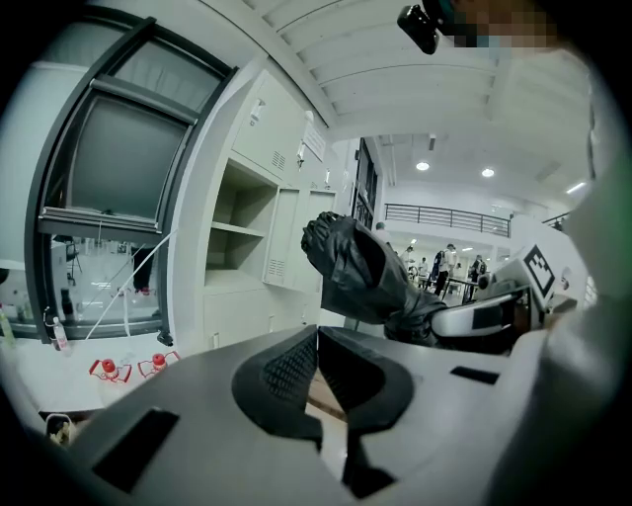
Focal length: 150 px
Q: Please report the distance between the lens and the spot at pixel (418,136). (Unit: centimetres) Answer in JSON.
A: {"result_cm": 349.7}
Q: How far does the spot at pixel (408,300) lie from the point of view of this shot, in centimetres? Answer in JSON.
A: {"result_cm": 12.9}
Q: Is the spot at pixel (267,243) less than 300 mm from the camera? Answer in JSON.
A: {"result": false}
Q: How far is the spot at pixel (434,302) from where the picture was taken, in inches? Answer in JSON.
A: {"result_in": 4.9}
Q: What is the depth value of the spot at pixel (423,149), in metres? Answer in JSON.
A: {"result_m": 3.919}
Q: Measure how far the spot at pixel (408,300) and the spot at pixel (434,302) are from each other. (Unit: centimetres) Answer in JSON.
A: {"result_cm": 3.2}
